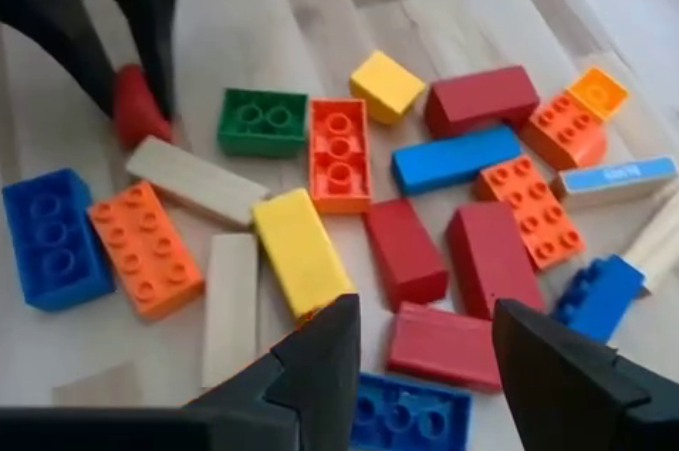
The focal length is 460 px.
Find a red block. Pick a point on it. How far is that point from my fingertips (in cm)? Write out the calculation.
Where the fingertips would meet: pixel (432, 316), depth ≈ 10.9 cm
Red block: pixel (141, 104), depth ≈ 24.3 cm
Ahead = object depth - fingertip depth = 24.3 - 10.9 = 13.4 cm
Right of the fingertips ≈ -14.2 cm
Down from the fingertips ≈ -9.0 cm
Distance = √(ahead² + right² + down²) = √(13.4² + (-14.2)² + (-9.0)²) = 21.5 cm
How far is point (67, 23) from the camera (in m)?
0.23
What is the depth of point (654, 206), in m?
0.28
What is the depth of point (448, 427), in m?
0.20
